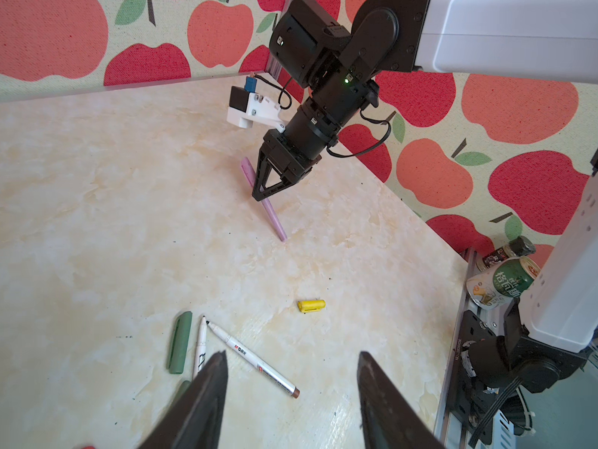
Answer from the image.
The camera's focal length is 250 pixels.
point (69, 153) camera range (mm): 334
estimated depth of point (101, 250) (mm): 289
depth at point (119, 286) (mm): 278
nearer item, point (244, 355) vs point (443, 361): point (244, 355)
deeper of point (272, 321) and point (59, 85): point (59, 85)
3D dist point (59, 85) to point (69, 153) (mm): 161
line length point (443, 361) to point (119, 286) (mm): 481
